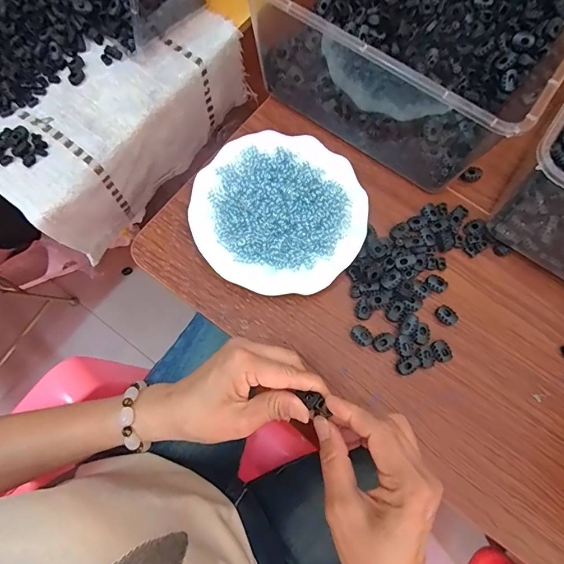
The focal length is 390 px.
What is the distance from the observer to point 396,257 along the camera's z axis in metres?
0.414

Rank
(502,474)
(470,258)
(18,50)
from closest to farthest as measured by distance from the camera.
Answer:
(502,474) < (470,258) < (18,50)

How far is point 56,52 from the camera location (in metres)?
0.503

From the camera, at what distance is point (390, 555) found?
242 mm

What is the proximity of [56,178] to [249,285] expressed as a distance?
0.276 metres

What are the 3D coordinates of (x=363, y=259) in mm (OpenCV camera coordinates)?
(87, -24, 419)

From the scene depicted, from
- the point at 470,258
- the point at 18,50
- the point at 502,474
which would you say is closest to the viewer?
the point at 502,474

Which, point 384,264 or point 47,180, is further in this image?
point 47,180

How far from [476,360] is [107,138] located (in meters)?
0.496

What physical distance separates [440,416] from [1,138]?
584 millimetres

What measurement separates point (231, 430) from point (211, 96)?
1.598ft

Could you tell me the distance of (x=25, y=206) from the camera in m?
0.460

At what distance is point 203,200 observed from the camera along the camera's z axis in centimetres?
41.6

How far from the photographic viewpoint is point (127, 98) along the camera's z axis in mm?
501

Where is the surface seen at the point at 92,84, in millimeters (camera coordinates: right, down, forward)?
(-246, -256, 508)

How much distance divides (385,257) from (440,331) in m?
0.095

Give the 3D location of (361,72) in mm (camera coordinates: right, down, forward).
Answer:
(95, -250, 467)

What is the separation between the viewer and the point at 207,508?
1.156 feet

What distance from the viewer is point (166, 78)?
50.8cm

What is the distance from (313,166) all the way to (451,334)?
0.764 ft

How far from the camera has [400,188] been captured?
453 mm

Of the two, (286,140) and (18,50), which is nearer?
(286,140)

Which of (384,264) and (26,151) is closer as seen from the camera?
(384,264)
